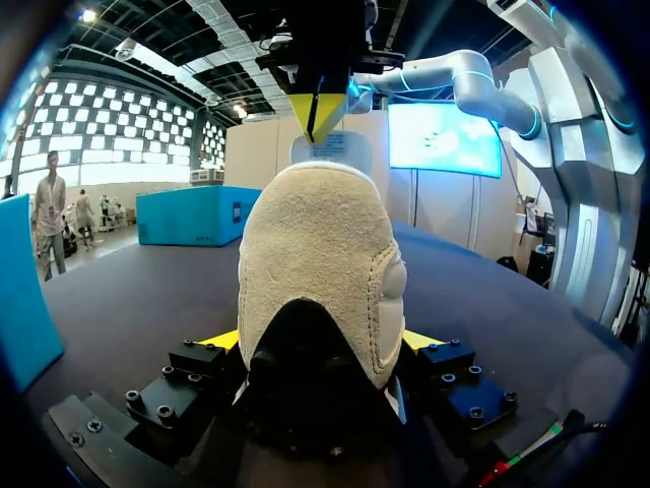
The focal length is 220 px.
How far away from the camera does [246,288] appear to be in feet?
0.26

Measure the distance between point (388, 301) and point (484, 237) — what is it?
9.432 feet

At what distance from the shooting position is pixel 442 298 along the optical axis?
9.21 inches

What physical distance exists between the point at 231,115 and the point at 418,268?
27.273 ft

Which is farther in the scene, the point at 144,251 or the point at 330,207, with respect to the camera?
the point at 144,251

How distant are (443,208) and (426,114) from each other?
107.9cm

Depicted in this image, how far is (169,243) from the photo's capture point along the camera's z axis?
1.485 feet

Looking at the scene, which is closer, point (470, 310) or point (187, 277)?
point (470, 310)

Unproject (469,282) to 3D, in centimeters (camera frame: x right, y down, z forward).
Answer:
(23.2, 5.2, 28.0)

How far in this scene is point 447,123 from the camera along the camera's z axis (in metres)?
1.40

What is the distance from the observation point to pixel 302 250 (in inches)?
2.99

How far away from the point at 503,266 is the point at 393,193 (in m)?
1.95

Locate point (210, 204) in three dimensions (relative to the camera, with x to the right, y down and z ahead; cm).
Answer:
(-25.3, -10.0, 43.1)

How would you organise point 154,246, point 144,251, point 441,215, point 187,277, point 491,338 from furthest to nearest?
1. point 441,215
2. point 154,246
3. point 144,251
4. point 187,277
5. point 491,338

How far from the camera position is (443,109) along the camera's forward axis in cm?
137.4

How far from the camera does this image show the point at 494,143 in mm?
1192

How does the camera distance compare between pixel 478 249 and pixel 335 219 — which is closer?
pixel 335 219

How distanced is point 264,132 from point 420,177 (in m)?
1.91

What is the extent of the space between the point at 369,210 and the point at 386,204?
2.29 m

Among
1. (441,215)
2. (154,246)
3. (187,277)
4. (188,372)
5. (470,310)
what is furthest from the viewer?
(441,215)

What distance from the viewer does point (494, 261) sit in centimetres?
38.4

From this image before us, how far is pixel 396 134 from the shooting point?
1.69m

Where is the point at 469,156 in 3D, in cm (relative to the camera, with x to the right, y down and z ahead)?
(122.1, -77.4, 135.9)
